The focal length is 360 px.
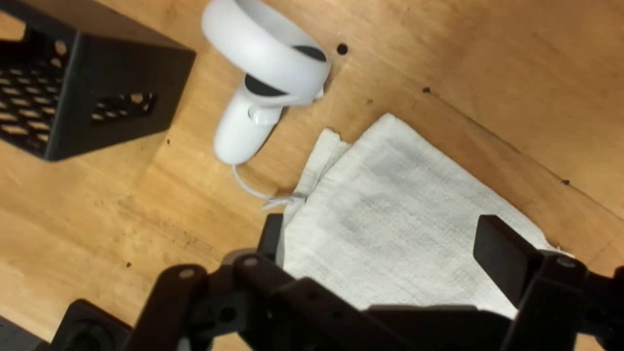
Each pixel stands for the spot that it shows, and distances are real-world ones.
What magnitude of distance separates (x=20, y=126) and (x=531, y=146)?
0.369 m

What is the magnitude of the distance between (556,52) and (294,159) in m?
0.227

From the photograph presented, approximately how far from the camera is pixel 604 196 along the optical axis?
0.308m

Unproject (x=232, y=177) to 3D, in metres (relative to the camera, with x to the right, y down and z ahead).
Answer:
(-0.076, -0.001, 0.337)

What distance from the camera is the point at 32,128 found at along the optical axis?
21.6cm

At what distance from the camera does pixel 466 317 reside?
0.093 meters

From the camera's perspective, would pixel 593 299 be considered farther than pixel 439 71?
No

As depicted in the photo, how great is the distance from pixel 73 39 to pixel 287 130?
0.172m

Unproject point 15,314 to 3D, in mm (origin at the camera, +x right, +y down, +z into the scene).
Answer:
(-340, 156, 409)

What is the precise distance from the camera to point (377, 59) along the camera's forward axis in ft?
0.970

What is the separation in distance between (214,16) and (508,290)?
21.1cm

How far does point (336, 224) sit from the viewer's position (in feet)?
1.104

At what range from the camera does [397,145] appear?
0.313 m

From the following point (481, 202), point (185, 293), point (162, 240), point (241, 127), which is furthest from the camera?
point (162, 240)

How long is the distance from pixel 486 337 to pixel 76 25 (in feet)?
0.747

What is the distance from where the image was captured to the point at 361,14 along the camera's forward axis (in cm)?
28.7

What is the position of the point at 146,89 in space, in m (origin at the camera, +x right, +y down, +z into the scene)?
(-0.120, -0.063, 0.257)

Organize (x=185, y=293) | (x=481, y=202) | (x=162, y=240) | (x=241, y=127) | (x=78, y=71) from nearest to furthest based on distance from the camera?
(x=185, y=293) → (x=78, y=71) → (x=241, y=127) → (x=481, y=202) → (x=162, y=240)

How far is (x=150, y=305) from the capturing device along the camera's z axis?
93 mm

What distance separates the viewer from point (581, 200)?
1.019 feet

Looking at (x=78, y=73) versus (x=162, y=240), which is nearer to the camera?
(x=78, y=73)

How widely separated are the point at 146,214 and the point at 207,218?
63mm

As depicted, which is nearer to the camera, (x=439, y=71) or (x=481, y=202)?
(x=439, y=71)
